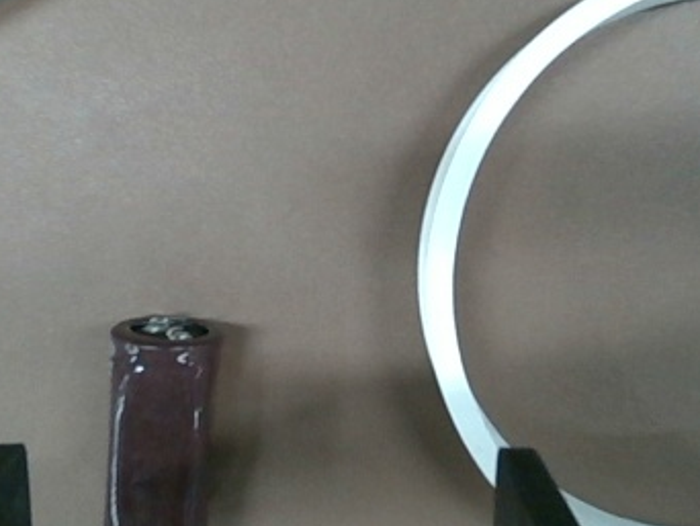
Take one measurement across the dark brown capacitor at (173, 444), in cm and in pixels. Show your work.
Actual size ≈ 2.5 cm
Opposite edges: (111, 442), (209, 446)
Size in pixels = √((209 − 111)² + (446 − 442)²) = 98 px
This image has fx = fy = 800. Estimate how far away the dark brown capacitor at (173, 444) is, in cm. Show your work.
Distance from the camera = focal length × actual size ÷ size in pixels = 800 × 2.5 ÷ 98 = 20.4 cm
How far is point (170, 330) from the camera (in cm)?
21.0
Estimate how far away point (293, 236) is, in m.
0.223
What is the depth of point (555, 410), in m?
0.220
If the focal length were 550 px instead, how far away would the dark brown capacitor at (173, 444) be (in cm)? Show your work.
Distance from the camera = focal length × actual size ÷ size in pixels = 550 × 2.5 ÷ 98 = 14.0 cm
